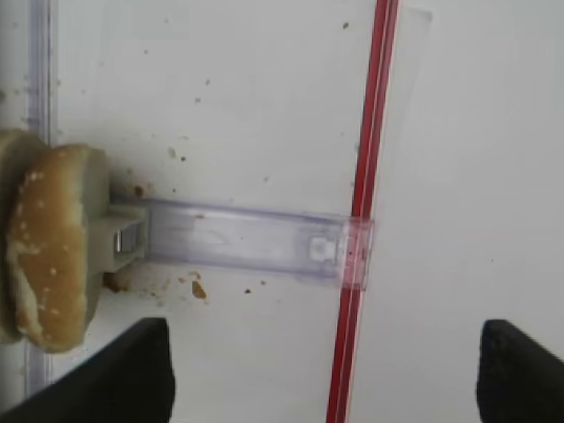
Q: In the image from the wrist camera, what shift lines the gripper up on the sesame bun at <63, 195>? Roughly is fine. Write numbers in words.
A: left nine centimetres / up one centimetre
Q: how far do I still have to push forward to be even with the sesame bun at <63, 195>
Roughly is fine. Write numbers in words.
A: eight centimetres
